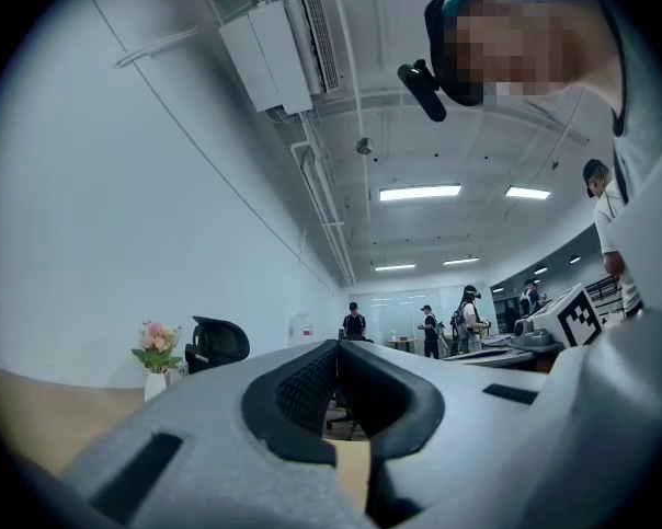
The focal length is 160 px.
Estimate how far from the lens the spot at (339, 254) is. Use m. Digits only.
3.591
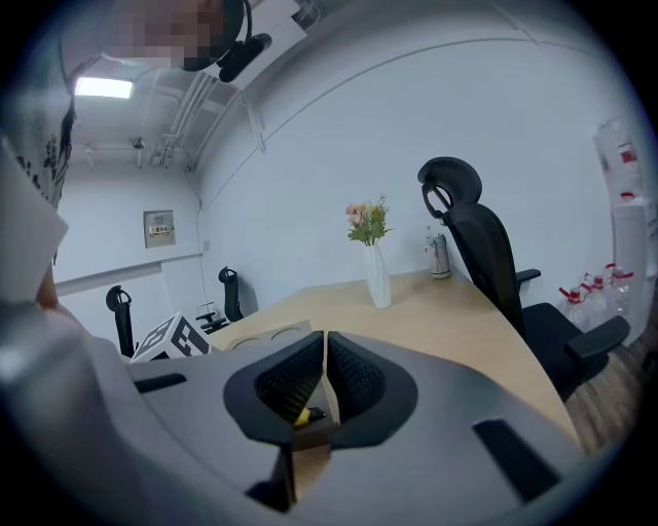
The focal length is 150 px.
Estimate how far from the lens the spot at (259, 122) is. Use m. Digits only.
1.203
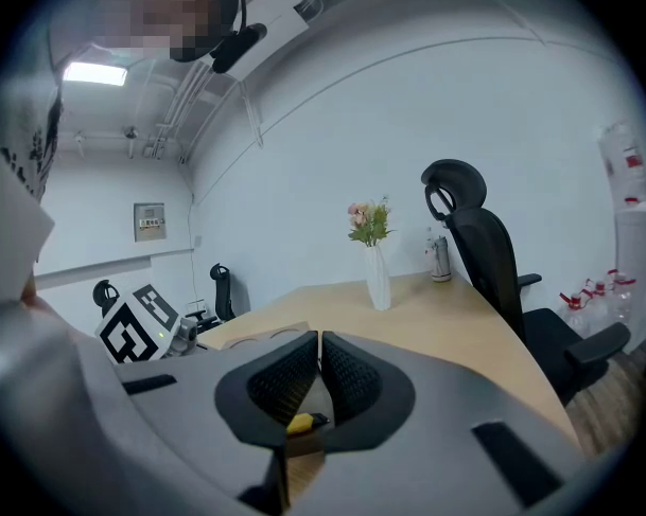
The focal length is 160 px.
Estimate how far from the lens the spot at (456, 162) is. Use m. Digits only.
0.285
